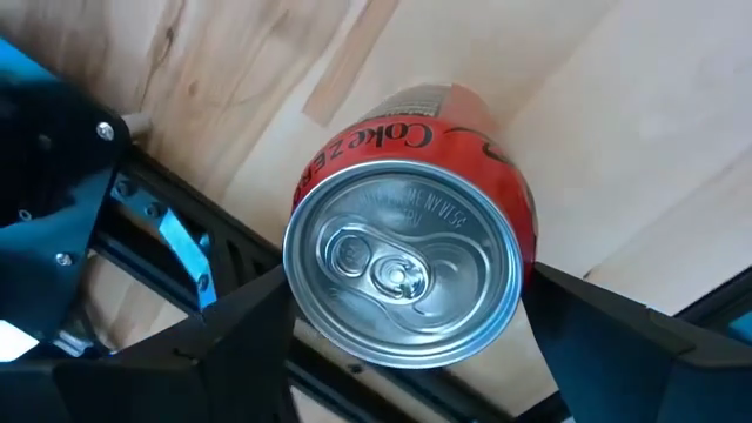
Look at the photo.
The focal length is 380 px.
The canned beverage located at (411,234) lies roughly 0.030 m from the fingertips.
